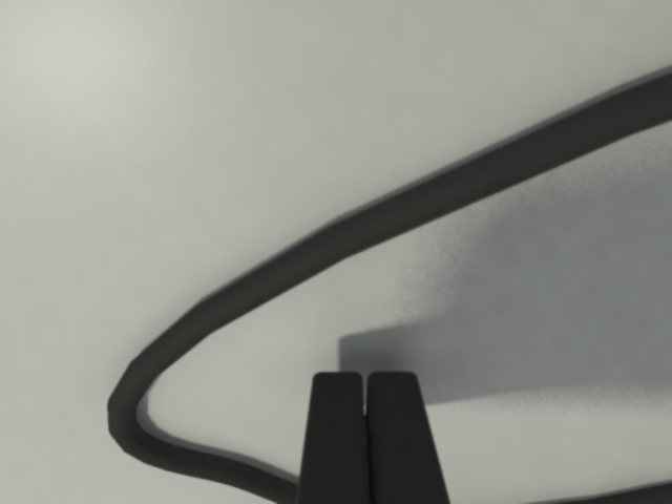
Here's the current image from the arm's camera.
Is the spot at (629, 393) more than 0.05m from where the picture was taken? Return JSON.
Answer: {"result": true}
So how far away from us is the spot at (527, 66) in this picture, in meters? Return JSON.
Answer: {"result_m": 0.066}
What depth would a depth sensor at the camera report for the spot at (658, 194), in meters? Return JSON.
Answer: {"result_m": 0.078}
From the camera's point of view, is the spot at (12, 249) more than 0.05m away? Return JSON.
Answer: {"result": true}
what depth is the spot at (364, 319) at
(in meters) Return JSON.
Answer: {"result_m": 0.096}
